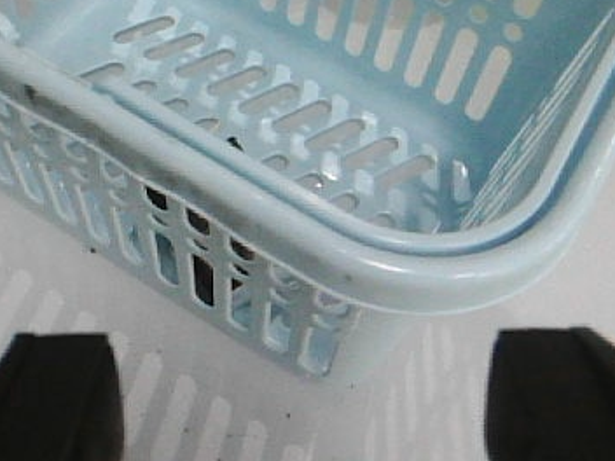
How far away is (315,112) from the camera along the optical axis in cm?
47.9

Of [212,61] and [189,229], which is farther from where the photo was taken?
[212,61]

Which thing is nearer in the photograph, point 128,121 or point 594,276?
point 128,121

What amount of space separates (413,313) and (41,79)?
12.6 cm

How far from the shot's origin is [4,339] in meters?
0.402

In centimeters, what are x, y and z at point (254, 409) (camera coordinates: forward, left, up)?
(40.0, 2.4, -8.1)

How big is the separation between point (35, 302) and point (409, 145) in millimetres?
213

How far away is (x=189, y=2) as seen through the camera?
1.659ft

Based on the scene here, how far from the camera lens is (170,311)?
41.8cm

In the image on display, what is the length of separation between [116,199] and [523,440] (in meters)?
0.271

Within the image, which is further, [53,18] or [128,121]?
[53,18]

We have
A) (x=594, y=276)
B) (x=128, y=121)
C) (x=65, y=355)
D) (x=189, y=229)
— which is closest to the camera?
(x=65, y=355)

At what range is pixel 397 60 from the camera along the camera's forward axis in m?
0.457

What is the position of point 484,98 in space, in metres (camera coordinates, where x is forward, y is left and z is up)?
(0.463, -0.096, 0.071)

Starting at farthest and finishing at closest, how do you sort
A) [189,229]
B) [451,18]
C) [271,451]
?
[451,18] → [271,451] → [189,229]

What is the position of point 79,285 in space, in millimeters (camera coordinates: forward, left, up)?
(419, 111, -27)

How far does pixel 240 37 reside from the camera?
499 mm

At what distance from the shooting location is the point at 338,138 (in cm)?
47.1

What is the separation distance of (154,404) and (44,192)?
0.110 metres

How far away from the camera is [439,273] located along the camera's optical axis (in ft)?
0.762

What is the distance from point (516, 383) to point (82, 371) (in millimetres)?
51

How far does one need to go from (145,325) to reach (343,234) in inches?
8.03

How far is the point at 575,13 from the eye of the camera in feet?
1.233
